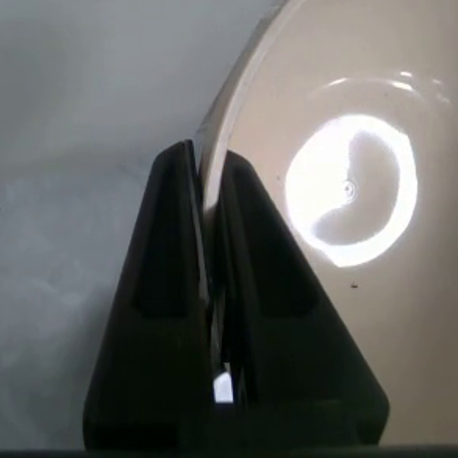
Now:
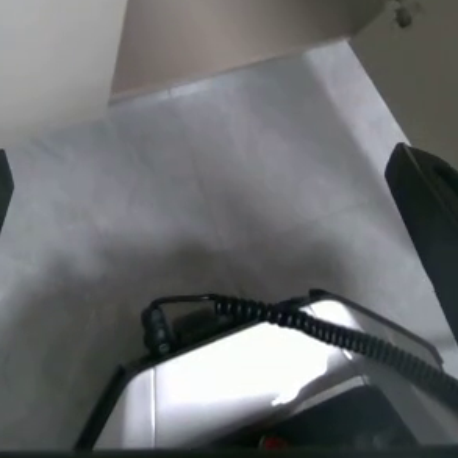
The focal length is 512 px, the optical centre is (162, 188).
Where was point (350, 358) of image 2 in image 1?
hidden
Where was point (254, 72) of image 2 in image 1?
hidden
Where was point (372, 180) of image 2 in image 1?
hidden
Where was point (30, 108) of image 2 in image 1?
[128, 135]
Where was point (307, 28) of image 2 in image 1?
hidden
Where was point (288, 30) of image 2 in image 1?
hidden
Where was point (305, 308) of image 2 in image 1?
hidden
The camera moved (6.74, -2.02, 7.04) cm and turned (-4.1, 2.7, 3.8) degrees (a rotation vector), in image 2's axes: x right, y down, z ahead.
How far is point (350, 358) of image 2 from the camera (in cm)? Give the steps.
In image 1: hidden, so can't triangulate
Depth by eye ≈ 51.8 cm
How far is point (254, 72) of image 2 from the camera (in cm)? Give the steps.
In image 1: hidden, so can't triangulate
Depth by eye ≈ 79.9 cm
